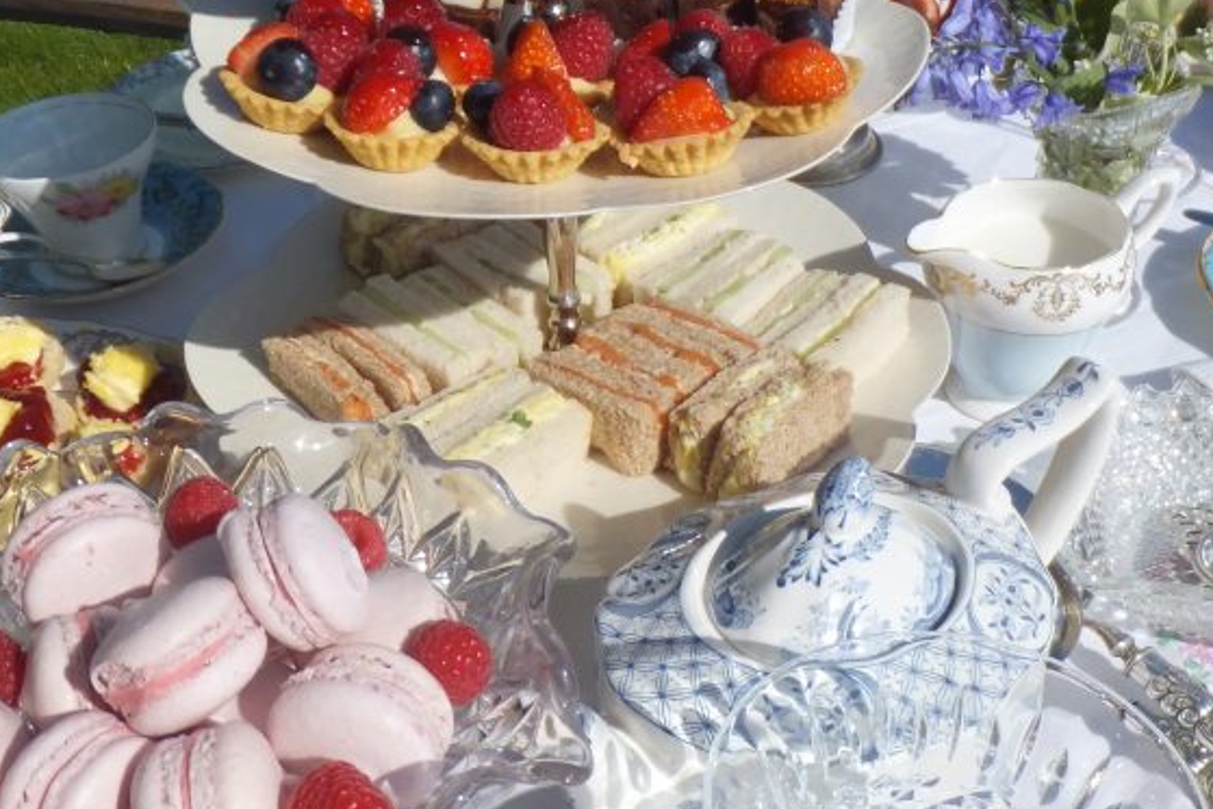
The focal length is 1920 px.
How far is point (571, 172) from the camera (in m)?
0.69
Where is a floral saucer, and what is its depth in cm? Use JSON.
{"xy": [70, 278], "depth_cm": 84.6}
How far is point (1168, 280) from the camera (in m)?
0.83
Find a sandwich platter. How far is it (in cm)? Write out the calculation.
Position in the image: (584, 484)
Edge pixels: (185, 350), (945, 369)
Apparent size = √((945 − 185)² + (369 − 350)²) = 760 px
Physical size ≈ 30.5 cm
Distance = focal length × physical size / apparent size = 1920 × 30.5 / 760 = 77.1 cm
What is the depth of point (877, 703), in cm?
54.2
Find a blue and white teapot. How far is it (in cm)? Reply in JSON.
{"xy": [823, 599], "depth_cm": 53.0}
